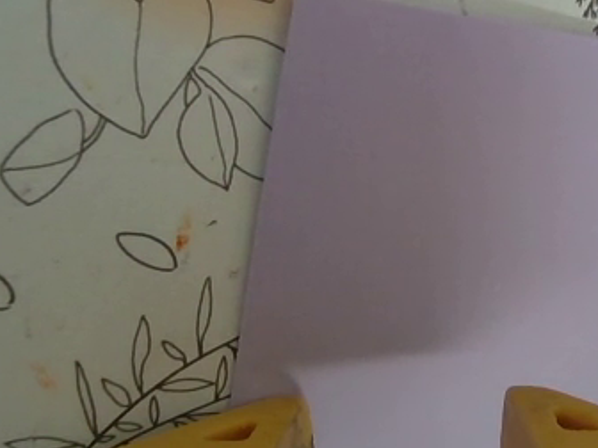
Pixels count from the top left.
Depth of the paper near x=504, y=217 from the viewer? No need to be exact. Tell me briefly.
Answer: The paper near x=504, y=217 has a depth from the camera of 10 cm.
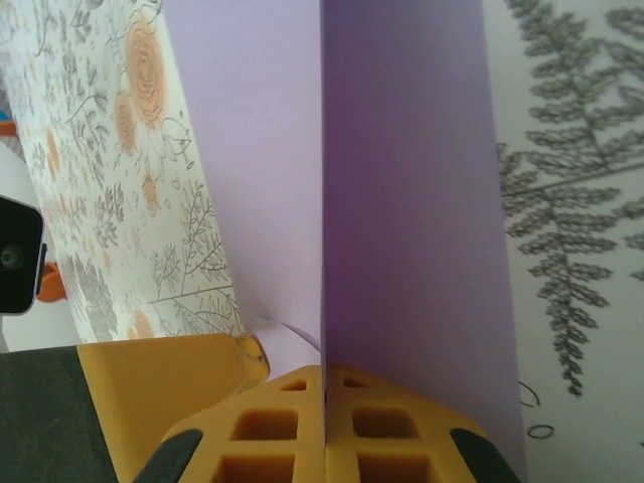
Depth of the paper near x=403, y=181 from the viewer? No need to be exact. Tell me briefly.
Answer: The paper near x=403, y=181 has a depth from the camera of 8 cm.
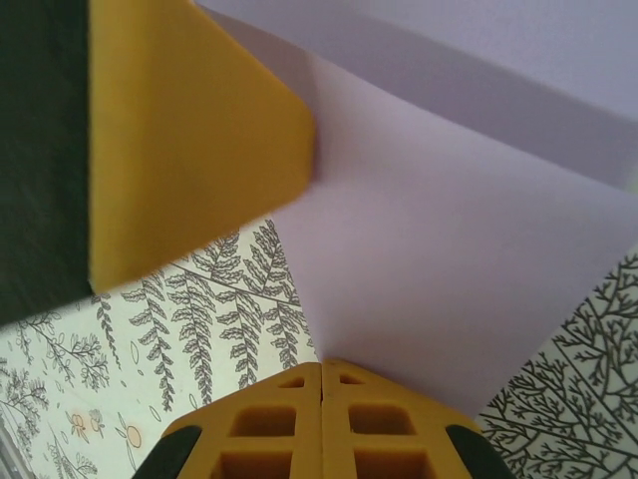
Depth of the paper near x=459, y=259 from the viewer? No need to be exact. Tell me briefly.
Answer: The paper near x=459, y=259 has a depth from the camera of 8 cm.
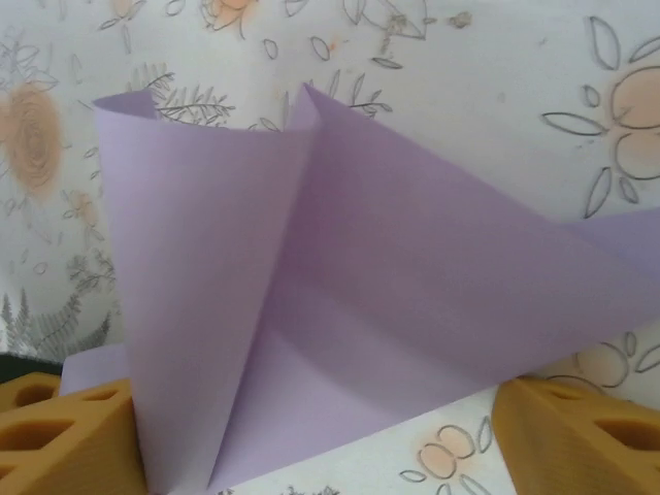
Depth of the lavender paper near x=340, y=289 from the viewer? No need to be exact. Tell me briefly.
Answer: The lavender paper near x=340, y=289 has a depth from the camera of 10 cm.
